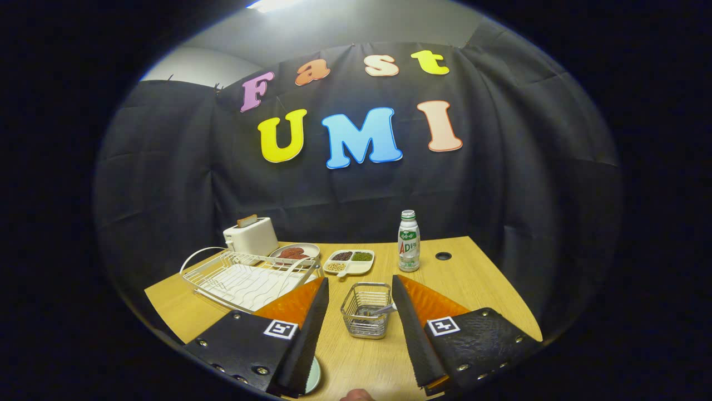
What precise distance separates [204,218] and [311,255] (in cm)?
79.4

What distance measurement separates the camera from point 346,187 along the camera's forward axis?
2.673ft

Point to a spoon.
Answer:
[383, 310]

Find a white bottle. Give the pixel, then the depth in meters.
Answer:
(408, 241), 0.460 meters

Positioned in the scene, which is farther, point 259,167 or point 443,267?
point 259,167

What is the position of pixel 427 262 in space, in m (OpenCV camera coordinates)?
(0.213, 0.198, 0.524)

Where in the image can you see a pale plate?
[314,376]

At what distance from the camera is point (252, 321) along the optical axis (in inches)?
2.43

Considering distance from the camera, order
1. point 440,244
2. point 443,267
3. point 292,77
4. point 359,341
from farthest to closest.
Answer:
point 292,77
point 440,244
point 443,267
point 359,341

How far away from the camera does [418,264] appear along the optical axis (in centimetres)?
47.9

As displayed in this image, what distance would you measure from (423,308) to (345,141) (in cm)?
80.3

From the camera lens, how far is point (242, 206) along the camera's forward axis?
897 mm

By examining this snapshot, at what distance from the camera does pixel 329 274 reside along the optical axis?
0.51 m

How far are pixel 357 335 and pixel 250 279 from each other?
15.57 inches

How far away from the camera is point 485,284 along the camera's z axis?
33.6cm

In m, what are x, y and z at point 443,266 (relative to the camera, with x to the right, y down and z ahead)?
(0.249, 0.202, 0.480)

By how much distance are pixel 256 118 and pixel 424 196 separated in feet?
3.32

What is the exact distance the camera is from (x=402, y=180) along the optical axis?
770 mm

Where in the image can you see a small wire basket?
(364, 326)

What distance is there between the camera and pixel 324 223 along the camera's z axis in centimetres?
86.2

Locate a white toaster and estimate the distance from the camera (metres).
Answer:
(251, 236), 0.580 metres

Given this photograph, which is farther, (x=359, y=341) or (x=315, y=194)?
(x=315, y=194)

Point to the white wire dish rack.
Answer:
[245,279]
